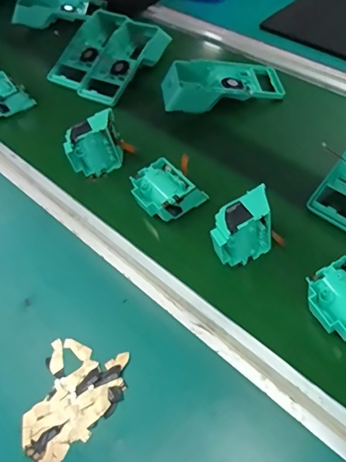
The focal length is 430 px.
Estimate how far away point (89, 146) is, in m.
0.580
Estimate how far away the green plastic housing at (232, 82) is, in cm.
68.9
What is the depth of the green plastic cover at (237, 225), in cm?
48.9
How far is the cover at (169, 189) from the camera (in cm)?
55.9
